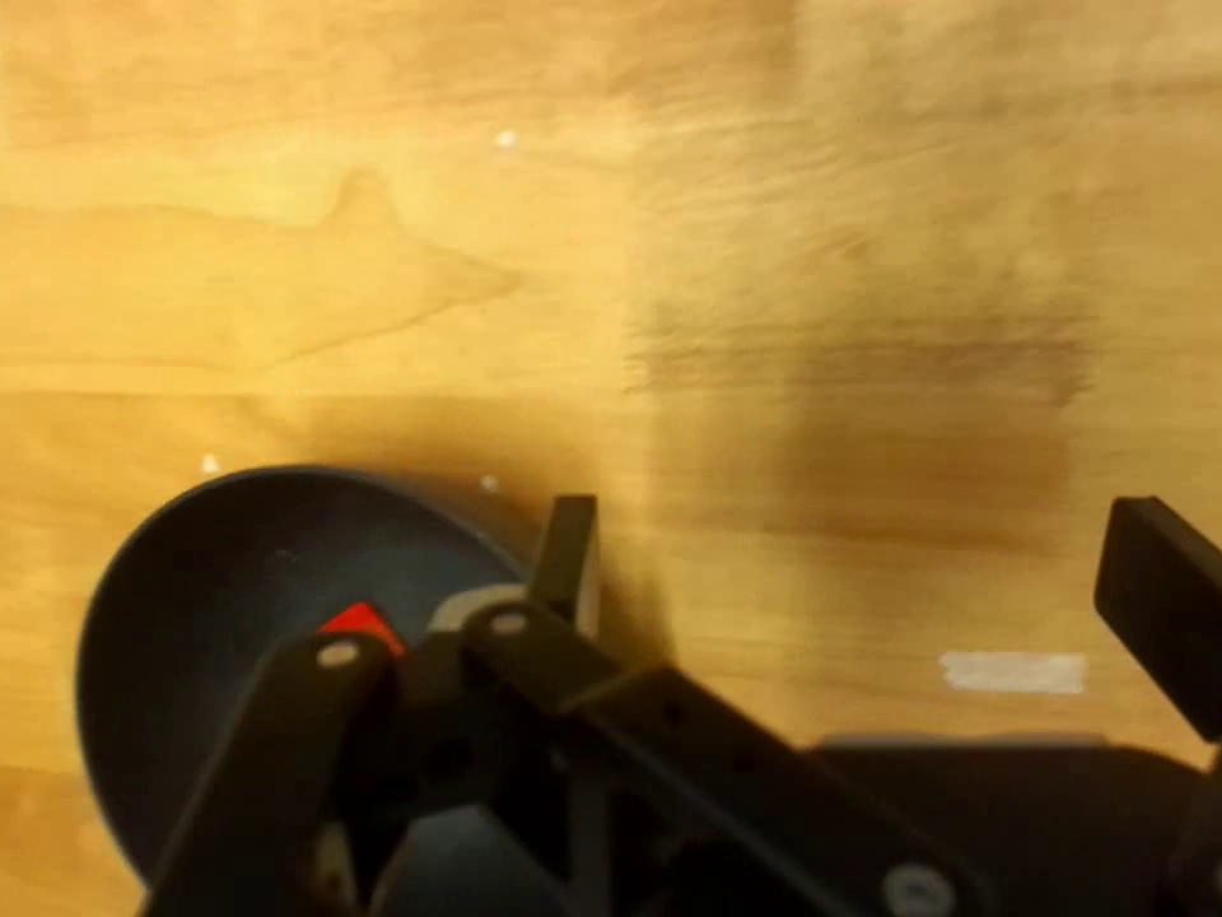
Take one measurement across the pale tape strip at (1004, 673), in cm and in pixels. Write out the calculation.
Actual size ≈ 4.0 cm
Opposite edges: (942, 673), (1085, 673)
Size in the image = 1085 - 942 = 143 px
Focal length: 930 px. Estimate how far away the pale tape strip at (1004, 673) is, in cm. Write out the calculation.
Depth = focal length × actual size / size in the image = 930 × 4.0 / 143 = 26.0 cm
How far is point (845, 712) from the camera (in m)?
0.288
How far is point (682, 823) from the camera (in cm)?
8.2
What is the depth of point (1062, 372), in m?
0.254
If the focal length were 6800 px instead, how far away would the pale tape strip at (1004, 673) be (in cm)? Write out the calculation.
Depth = focal length × actual size / size in the image = 6800 × 4.0 / 143 = 190.2 cm
